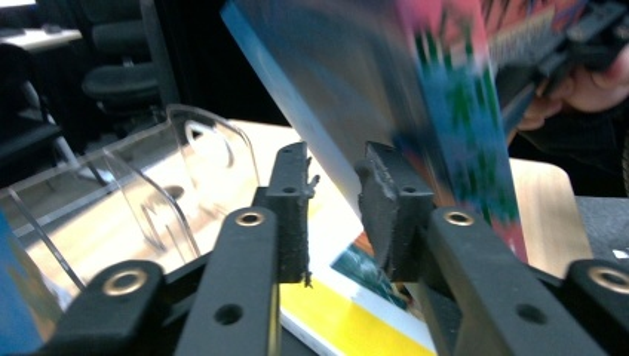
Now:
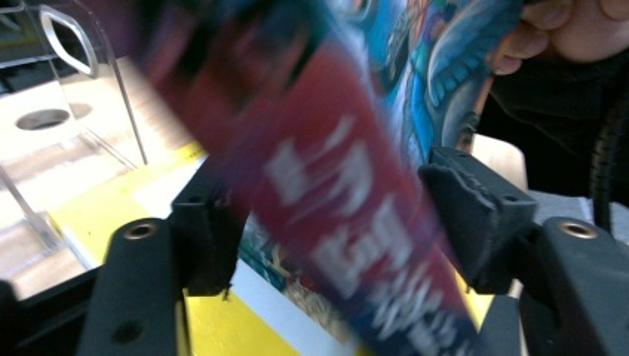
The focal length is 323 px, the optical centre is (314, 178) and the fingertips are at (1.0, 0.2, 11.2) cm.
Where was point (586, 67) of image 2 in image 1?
[597, 115]
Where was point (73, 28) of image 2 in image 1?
[213, 135]
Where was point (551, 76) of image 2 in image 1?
[570, 124]
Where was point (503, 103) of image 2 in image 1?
[537, 143]
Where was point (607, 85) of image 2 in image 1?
[617, 119]
